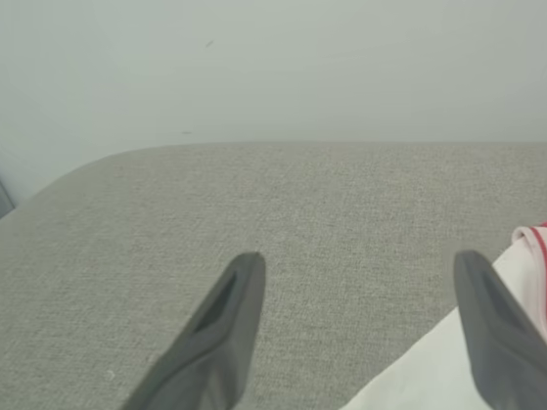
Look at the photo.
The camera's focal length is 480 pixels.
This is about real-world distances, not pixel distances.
I want to know how far the point at (x=411, y=212) is from the point at (x=442, y=175). No need to be exact.
6 cm.
I want to know how far the point at (x=344, y=43) is from the point at (x=350, y=165). No need to be exact.
22 cm.
I want to know how far the point at (x=71, y=95) is from the point at (x=314, y=99). No need to be exact.
33 cm.
Is the point at (x=350, y=165) located more distant from the camera compared to the point at (x=411, y=212)? Answer yes or no.
Yes.
Compared with the point at (x=314, y=99), is the point at (x=71, y=95) farther from the camera? Answer yes or no.
Yes.
Is the point at (x=442, y=175) or is the point at (x=344, y=43) the farther one from the camera?
The point at (x=344, y=43).
What's the distance to the point at (x=206, y=226) from the camera position? No need to be exact.
32 cm.
